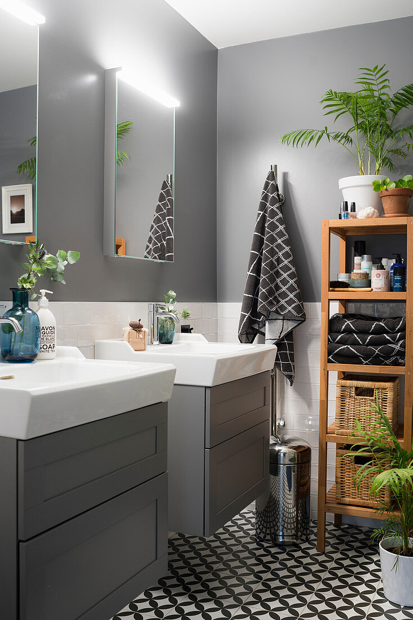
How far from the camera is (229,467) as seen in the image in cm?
215

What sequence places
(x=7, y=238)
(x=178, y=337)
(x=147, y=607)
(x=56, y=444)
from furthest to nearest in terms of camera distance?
(x=178, y=337) > (x=147, y=607) > (x=7, y=238) > (x=56, y=444)

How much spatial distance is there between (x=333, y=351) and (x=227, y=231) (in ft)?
3.45

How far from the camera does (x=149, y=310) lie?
2.52 metres

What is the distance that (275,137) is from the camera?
3216 millimetres

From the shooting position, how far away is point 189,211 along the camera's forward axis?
305cm

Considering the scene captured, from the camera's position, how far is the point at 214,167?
3.36 metres

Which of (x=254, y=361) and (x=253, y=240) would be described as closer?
(x=254, y=361)

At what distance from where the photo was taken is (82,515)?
1.31 metres

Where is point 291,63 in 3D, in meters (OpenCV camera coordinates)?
(0.48, -1.39, 3.18)

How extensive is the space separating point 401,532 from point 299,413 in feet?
3.27

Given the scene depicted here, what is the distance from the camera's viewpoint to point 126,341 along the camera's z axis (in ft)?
7.35

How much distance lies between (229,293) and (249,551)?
1425 mm

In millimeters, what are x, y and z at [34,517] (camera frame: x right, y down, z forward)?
(-357, 430, 1169)

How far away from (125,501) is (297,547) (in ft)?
5.07

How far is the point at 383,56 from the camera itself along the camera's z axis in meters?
2.98

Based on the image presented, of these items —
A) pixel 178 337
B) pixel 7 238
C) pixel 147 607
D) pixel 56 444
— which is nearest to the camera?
pixel 56 444

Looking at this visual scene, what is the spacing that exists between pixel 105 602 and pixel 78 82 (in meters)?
1.77

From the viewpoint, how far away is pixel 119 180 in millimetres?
2324

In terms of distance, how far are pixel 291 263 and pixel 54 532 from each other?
2.10 metres

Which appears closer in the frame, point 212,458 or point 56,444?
point 56,444

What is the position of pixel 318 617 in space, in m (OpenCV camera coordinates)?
(0.42, 1.15, 2.10)
